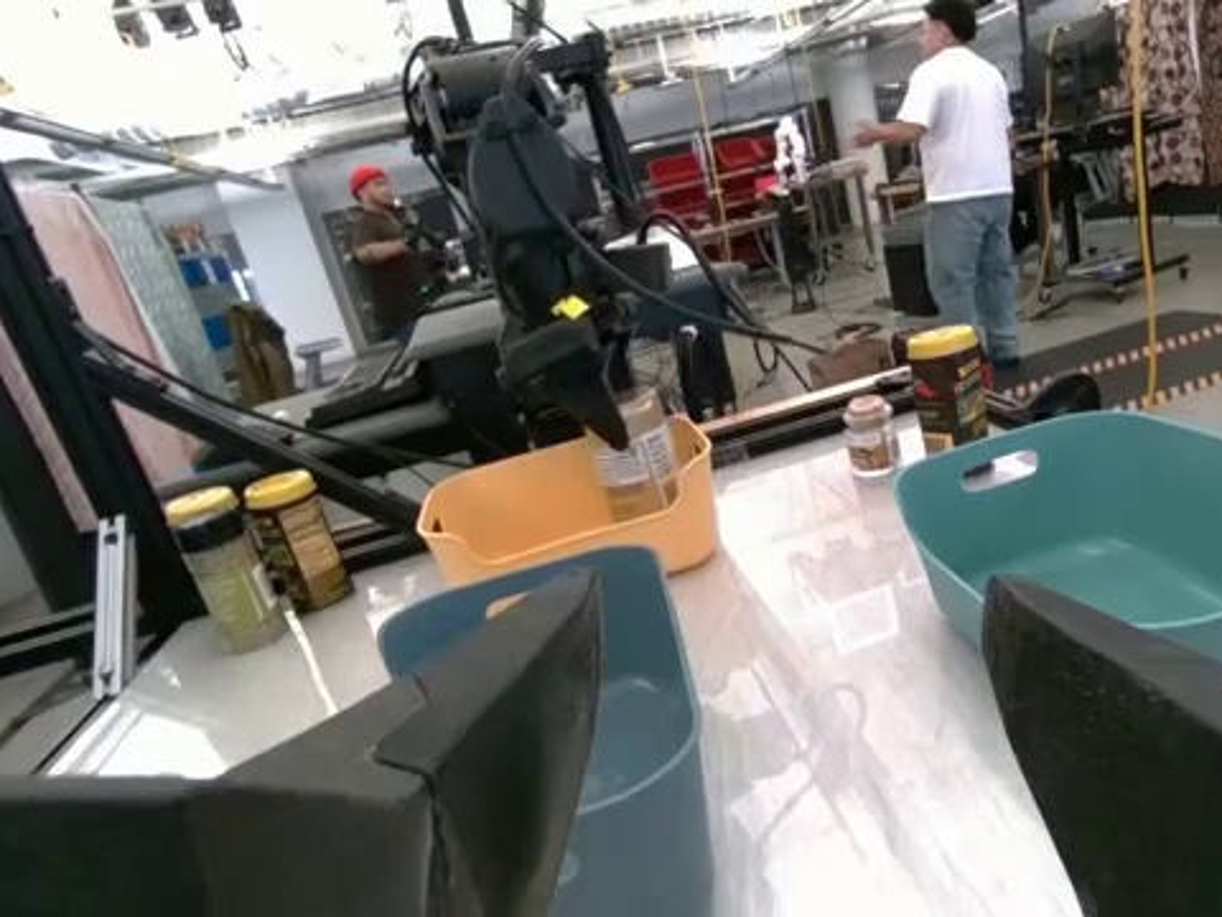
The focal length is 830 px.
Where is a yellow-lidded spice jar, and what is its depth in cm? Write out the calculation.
Location: (283, 497)
Edges: (273, 478), (321, 607)
Apparent size = sqrt((321 - 273)^2 + (607 - 478)^2) = 138 px
Actual size ≈ 11.1 cm
Depth = focal length * actual size / apparent size = 830 * 11.1 / 138 = 66.8 cm
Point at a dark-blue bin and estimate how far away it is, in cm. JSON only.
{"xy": [640, 841], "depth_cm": 27.3}
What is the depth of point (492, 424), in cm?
119.2
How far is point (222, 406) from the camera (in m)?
0.77
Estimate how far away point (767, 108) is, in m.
4.32
